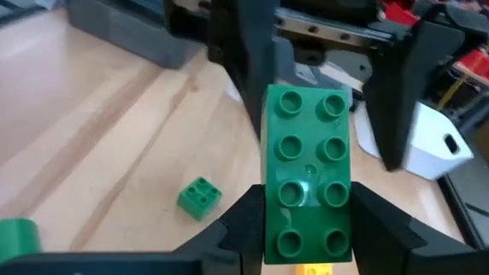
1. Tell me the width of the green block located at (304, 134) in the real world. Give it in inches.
roughly 1.2 inches
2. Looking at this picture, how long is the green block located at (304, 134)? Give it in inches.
I make the green block located at (304, 134) about 2.4 inches.
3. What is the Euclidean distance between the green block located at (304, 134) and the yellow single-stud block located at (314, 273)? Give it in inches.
Around 7.6 inches.
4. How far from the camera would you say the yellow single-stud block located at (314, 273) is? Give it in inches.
Close to 9.9 inches.
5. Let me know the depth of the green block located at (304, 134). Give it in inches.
4.0 inches or so.
